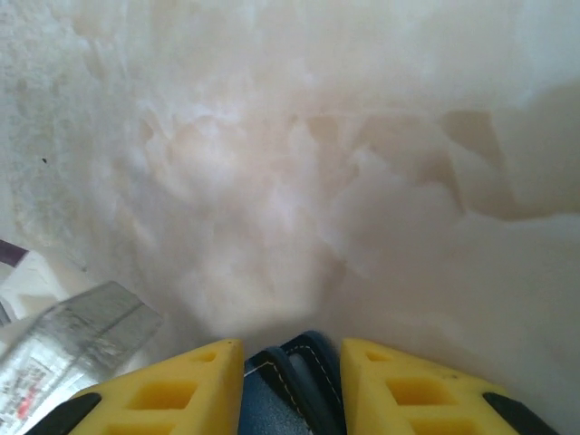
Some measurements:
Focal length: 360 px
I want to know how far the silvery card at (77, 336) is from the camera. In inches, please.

3.7 in

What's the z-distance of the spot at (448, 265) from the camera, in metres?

0.078 m

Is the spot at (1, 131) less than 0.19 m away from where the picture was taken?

No

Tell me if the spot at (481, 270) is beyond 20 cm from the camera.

No

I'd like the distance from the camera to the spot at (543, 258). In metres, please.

0.066 m

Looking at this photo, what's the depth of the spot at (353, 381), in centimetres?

7.7 cm

